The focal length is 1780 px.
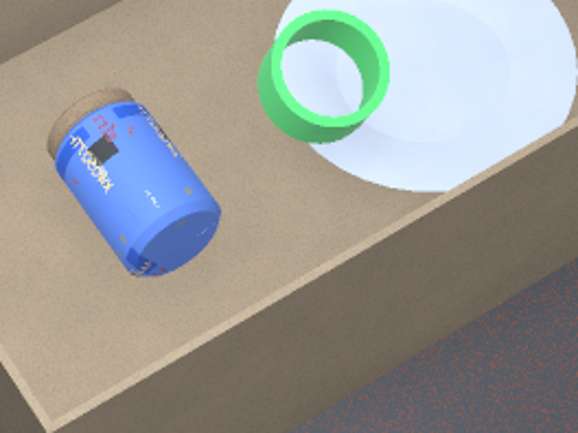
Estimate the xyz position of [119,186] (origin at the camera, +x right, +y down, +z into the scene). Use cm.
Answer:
(-12.3, -2.2, 128.9)

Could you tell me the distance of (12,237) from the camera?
4.448ft

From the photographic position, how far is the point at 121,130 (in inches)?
51.52

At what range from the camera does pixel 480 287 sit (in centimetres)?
128.7

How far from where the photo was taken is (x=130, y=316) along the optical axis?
1.324m

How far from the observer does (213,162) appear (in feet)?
4.572

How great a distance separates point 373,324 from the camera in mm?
1217

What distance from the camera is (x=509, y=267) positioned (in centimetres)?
129.0

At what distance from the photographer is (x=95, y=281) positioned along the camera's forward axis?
1.338 meters

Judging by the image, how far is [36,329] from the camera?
1317mm
